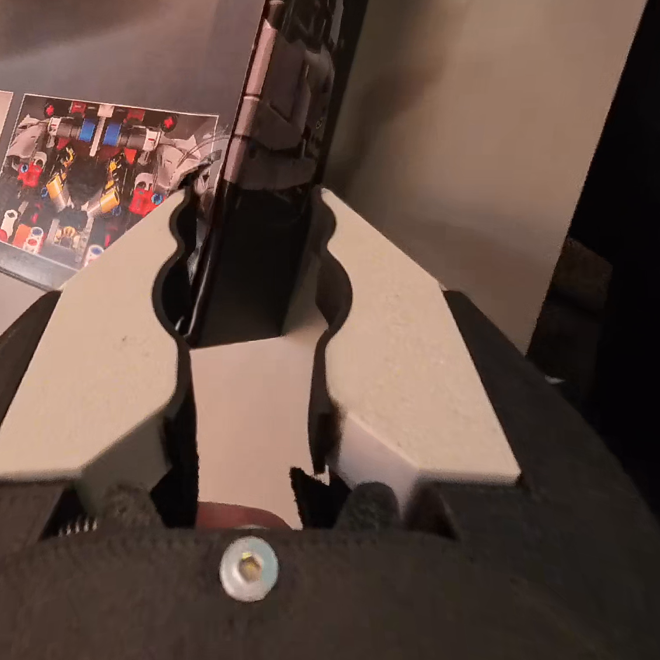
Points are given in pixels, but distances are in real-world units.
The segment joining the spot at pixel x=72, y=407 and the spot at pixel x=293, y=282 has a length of 13.2 cm.
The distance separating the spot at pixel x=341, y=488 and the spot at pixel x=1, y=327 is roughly 21.7 cm.
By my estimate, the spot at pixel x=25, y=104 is 15.8 cm from the camera.
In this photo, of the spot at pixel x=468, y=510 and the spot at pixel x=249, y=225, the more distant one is the spot at pixel x=249, y=225.
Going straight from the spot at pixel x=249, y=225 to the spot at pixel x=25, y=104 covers 11.0 cm.
